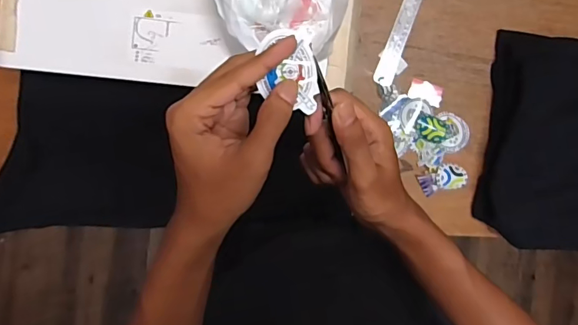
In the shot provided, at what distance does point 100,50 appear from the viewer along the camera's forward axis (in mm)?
541

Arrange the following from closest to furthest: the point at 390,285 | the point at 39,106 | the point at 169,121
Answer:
the point at 169,121 → the point at 390,285 → the point at 39,106

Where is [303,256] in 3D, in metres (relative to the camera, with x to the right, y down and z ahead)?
(0.018, 0.094, 0.474)

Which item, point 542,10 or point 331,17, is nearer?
point 331,17

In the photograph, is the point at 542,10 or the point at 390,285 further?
the point at 542,10

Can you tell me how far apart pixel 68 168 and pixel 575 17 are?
821 mm

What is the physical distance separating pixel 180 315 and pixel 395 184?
0.195m

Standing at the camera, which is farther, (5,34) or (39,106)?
(39,106)

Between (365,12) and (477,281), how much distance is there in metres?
0.462

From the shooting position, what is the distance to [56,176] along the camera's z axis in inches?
26.29

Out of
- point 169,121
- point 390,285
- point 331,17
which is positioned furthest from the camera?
point 331,17

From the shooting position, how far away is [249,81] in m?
0.309

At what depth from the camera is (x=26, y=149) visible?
0.671 meters

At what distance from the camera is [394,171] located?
14.31 inches

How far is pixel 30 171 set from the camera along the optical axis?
0.673 meters

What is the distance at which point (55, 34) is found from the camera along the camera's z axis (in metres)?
0.540

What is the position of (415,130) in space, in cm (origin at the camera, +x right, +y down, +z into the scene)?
(20.6, -5.1, 70.4)

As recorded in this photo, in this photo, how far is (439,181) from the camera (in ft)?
2.362

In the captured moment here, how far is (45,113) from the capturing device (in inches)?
25.54

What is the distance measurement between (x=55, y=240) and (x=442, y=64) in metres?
1.306

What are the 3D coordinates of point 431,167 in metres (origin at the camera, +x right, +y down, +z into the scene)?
(0.236, 0.008, 0.721)

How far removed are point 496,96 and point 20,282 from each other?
58.55 inches

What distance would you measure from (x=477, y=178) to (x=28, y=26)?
65.7 centimetres
